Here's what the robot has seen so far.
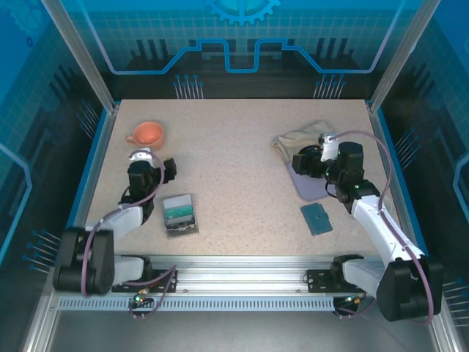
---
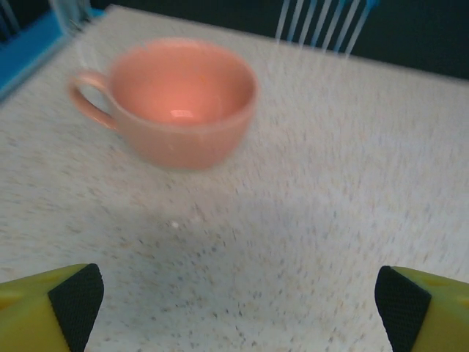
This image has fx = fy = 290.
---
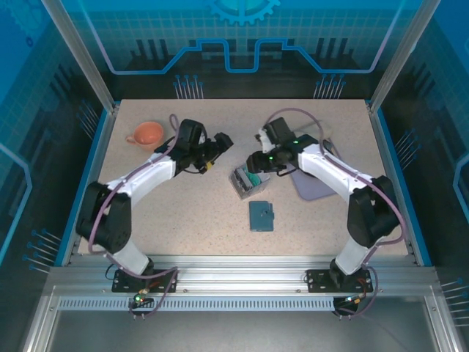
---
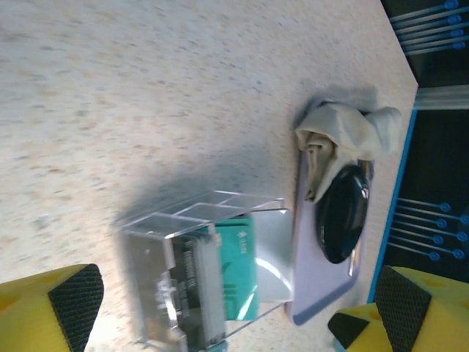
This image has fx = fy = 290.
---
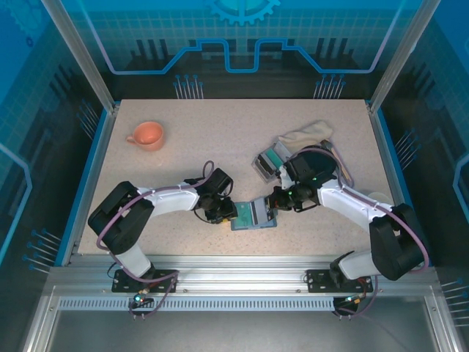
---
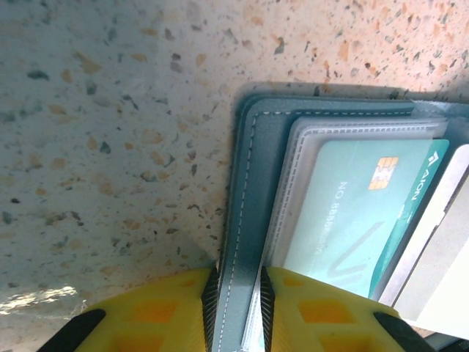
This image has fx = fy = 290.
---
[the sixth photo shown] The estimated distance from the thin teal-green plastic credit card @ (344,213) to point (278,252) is 2.3 centimetres.
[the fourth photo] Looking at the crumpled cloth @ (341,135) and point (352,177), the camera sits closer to the crumpled cloth @ (341,135).
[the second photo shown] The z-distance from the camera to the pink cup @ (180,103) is 27.6 centimetres.
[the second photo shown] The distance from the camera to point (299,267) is 22.2 centimetres.
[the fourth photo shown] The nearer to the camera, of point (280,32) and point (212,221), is point (212,221).
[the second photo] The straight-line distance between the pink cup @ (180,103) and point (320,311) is 21.5 centimetres.
